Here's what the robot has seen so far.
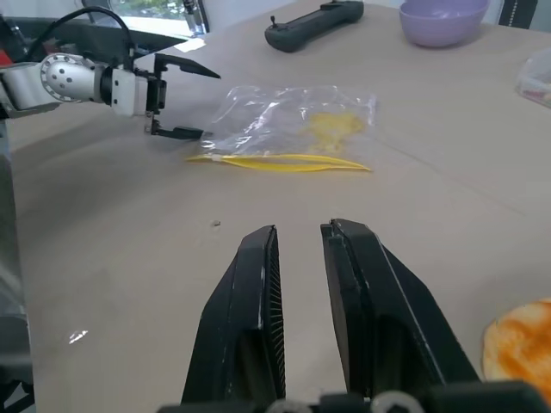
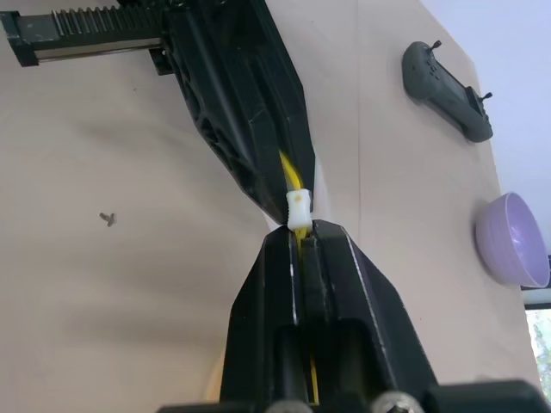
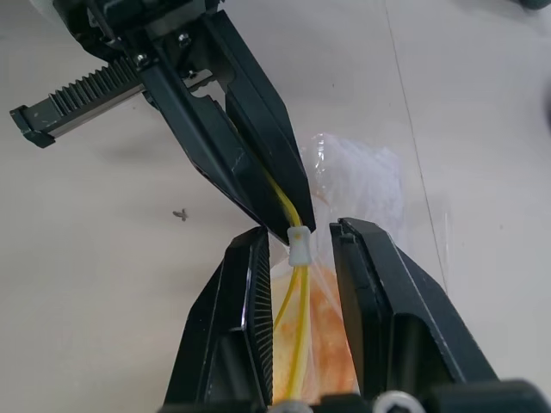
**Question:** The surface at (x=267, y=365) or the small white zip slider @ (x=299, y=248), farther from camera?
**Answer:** The small white zip slider @ (x=299, y=248).

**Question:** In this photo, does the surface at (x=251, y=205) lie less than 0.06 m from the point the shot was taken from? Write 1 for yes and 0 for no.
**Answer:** 0

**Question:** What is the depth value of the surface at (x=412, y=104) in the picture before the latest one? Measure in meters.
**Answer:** ~0.451 m.

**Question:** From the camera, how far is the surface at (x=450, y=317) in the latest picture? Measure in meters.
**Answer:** ~0.060 m.

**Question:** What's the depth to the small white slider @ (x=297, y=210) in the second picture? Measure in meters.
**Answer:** ~0.093 m.

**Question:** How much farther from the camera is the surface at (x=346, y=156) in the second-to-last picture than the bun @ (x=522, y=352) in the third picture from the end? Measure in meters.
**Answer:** 0.129 m.

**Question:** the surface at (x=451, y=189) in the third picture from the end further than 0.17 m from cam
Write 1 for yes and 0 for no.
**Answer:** 1

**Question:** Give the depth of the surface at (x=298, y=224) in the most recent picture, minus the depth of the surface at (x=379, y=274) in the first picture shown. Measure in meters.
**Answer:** 0.039 m.

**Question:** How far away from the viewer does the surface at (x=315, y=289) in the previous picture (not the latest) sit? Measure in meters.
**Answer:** ~0.066 m.

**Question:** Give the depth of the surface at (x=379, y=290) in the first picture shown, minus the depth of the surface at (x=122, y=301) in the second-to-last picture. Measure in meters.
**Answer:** -0.090 m.

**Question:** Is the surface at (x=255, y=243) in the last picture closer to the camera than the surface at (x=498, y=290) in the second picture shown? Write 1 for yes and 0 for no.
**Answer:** 1

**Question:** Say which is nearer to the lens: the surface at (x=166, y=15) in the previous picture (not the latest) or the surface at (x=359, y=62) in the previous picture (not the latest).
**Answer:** The surface at (x=166, y=15) in the previous picture (not the latest).

